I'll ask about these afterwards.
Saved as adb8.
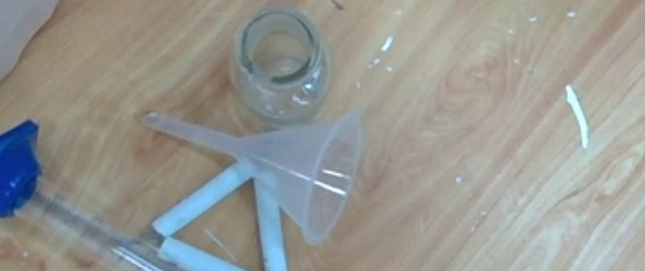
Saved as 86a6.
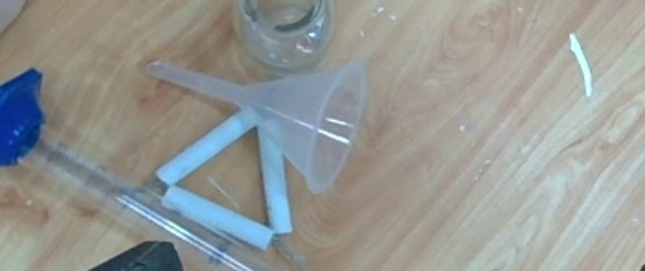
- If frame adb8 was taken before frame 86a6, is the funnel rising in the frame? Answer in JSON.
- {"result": "yes"}
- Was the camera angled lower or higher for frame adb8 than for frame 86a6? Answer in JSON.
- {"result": "higher"}
